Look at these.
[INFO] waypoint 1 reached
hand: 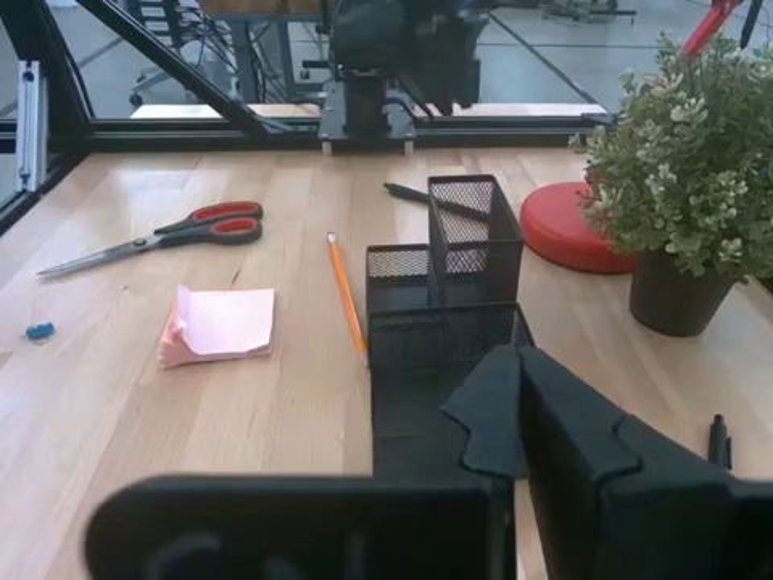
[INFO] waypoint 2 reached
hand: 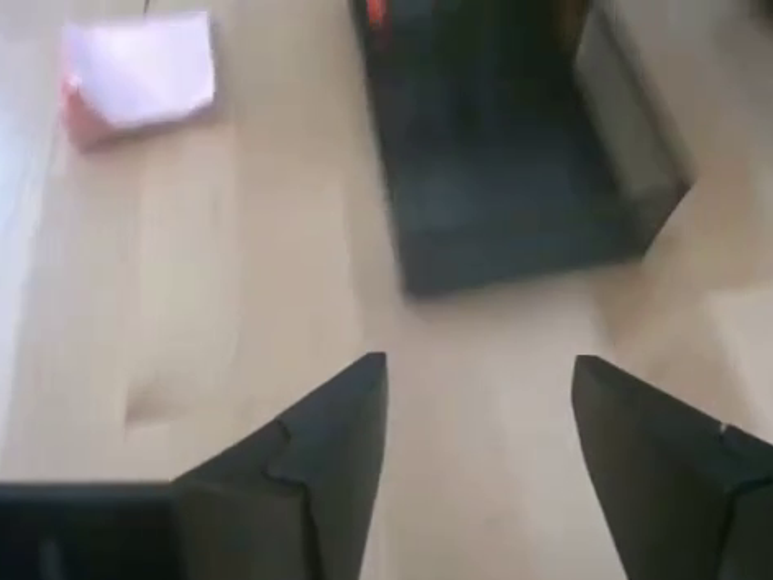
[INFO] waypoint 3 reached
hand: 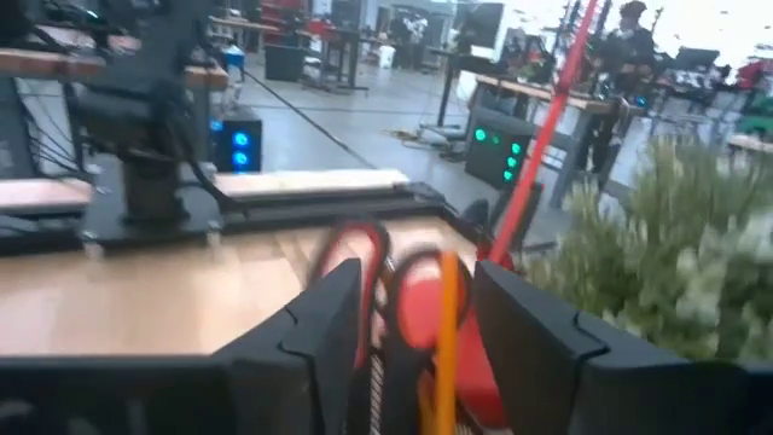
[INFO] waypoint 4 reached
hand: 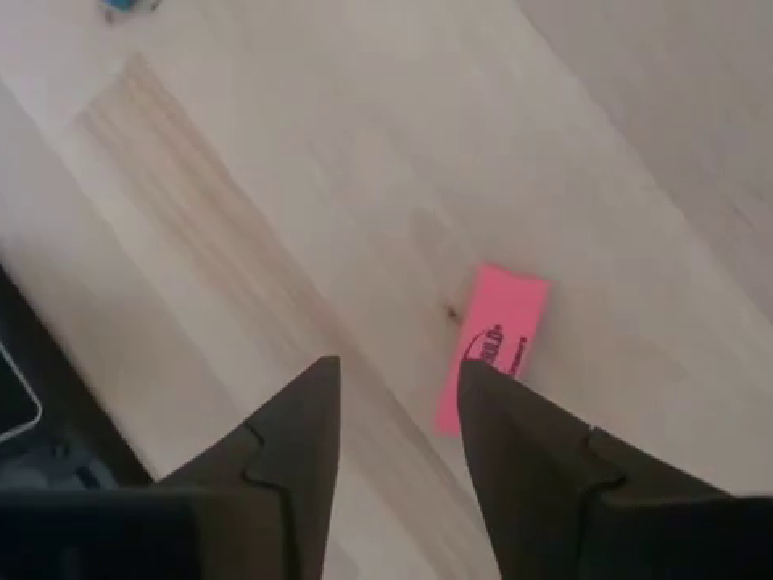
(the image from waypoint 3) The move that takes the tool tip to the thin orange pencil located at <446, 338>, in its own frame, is 16 mm right, 52 mm down and 43 mm forward.
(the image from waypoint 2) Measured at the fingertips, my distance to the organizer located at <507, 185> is 148 mm.
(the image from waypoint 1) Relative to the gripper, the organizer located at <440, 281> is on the left.
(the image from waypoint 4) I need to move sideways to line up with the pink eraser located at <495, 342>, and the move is 28 mm right.
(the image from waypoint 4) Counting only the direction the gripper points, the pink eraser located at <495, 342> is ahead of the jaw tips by 34 mm.
